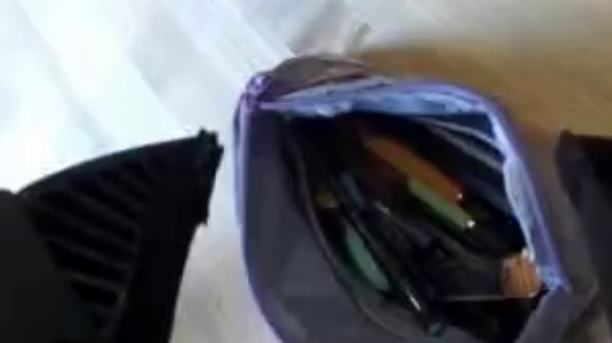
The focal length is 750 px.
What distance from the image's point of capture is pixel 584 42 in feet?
1.255

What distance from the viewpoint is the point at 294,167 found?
0.395 metres

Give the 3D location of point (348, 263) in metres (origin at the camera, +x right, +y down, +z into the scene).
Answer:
(0.022, 0.047, 0.392)

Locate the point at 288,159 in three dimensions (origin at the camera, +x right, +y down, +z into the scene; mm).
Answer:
(-9, -7, 392)

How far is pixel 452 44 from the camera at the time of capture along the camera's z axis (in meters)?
0.424

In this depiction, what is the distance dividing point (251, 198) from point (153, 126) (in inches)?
7.88

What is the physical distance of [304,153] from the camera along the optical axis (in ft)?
1.326

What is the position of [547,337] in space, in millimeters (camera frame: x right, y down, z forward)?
(107, 73, 332)

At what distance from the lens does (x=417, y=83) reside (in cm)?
33.3

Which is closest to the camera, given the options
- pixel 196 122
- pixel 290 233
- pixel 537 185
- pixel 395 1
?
pixel 537 185

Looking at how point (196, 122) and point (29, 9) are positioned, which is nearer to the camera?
point (196, 122)

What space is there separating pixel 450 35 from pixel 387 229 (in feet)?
0.396

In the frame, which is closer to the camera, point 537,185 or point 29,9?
point 537,185

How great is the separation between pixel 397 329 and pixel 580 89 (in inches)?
6.08

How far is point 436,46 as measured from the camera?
1.410 ft

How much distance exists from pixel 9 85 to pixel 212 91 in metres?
0.212

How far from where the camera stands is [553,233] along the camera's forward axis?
29.7 centimetres

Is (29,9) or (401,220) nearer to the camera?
(401,220)

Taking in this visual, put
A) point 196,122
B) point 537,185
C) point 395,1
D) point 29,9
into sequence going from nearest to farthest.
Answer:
1. point 537,185
2. point 395,1
3. point 196,122
4. point 29,9

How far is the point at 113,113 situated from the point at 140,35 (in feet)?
0.199

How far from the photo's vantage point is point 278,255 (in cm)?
35.9

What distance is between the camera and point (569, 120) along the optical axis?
1.244 feet

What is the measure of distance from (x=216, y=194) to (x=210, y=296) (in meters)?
0.064
